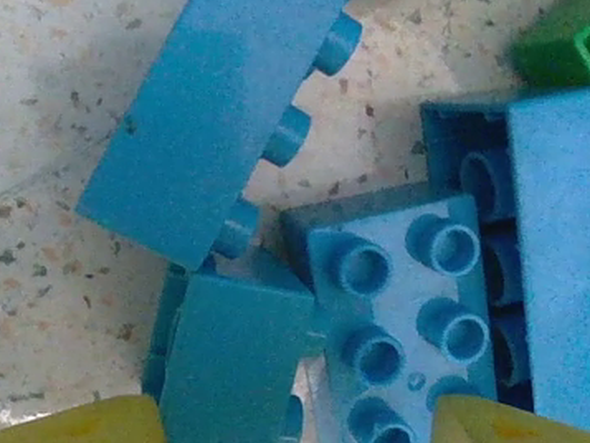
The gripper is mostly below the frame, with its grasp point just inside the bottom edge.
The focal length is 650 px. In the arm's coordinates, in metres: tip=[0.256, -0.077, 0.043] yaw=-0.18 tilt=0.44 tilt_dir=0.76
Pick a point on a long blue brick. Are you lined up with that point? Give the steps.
Long blue brick: at (242, 68)
Where the gripper would land: (285, 417)
Offset right in the picture ≈ -0.007 m
Offset up in the picture ≈ 0.052 m
Picture right, in the arm's axes = (cos(yaw), sin(yaw)) = (cos(-0.18), sin(-0.18)) = (0.984, -0.179)
Picture up, in the arm's axes = (-sin(yaw), cos(yaw)) = (0.179, 0.984)
Move = offset right · picture right + offset up · picture up = -0.007 · (0.984, -0.179) + 0.052 · (0.179, 0.984) = (0.002, 0.052) m
Target = tip + move = (0.256, -0.077) + (0.002, 0.052) = (0.258, -0.025) m
Length of the move = √(0.002² + 0.052²) = 0.052 m
Lined up (within 0.02 m)? 0.052 ≥ 0.02, so no
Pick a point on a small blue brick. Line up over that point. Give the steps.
Small blue brick: at (233, 374)
Where the gripper would land: (285, 417)
Offset right in the picture ≈ -0.008 m
Offset up in the picture ≈ 0.008 m
Picture right, in the arm's axes = (cos(yaw), sin(yaw)) = (cos(-0.18), sin(-0.18)) = (0.984, -0.179)
Picture up, in the arm's axes = (-sin(yaw), cos(yaw)) = (0.179, 0.984)
Move = offset right · picture right + offset up · picture up = -0.008 · (0.984, -0.179) + 0.008 · (0.179, 0.984) = (-0.006, 0.009) m
Target = tip + move = (0.256, -0.077) + (-0.006, 0.009) = (0.250, -0.068) m
Length of the move = √((-0.006)² + 0.009²) = 0.011 m
Lined up already (within 0.02 m)? 0.011 < 0.02, so yes
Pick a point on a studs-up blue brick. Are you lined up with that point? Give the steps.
Studs-up blue brick: at (390, 374)
Where the gripper would land: (285, 417)
Offset right in the picture ≈ 0.019 m
Offset up in the picture ≈ 0.002 m
Picture right, in the arm's axes = (cos(yaw), sin(yaw)) = (cos(-0.18), sin(-0.18)) = (0.984, -0.179)
Picture up, in the arm's axes = (-sin(yaw), cos(yaw)) = (0.179, 0.984)
Move = offset right · picture right + offset up · picture up = 0.019 · (0.984, -0.179) + 0.002 · (0.179, 0.984) = (0.019, -0.001) m
Target = tip + move = (0.256, -0.077) + (0.019, -0.001) = (0.275, -0.078) m
Length of the move = √(0.019² + (-0.001)²) = 0.019 m
Lined up (within 0.02 m)? 0.019 < 0.02, so yes
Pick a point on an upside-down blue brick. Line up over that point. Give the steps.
Upside-down blue brick: at (547, 258)
Where the gripper would land: (285, 417)
Offset right in the picture ≈ 0.044 m
Offset up in the picture ≈ 0.022 m
Picture right, in the arm's axes = (cos(yaw), sin(yaw)) = (cos(-0.18), sin(-0.18)) = (0.984, -0.179)
Picture up, in the arm's axes = (-sin(yaw), cos(yaw)) = (0.179, 0.984)
Move = offset right · picture right + offset up · picture up = 0.044 · (0.984, -0.179) + 0.022 · (0.179, 0.984) = (0.047, 0.014) m
Target = tip + move = (0.256, -0.077) + (0.047, 0.014) = (0.303, -0.063) m
Length of the move = √(0.047² + 0.014²) = 0.049 m
Lined up already (within 0.02 m)? 0.049 ≥ 0.02, so no
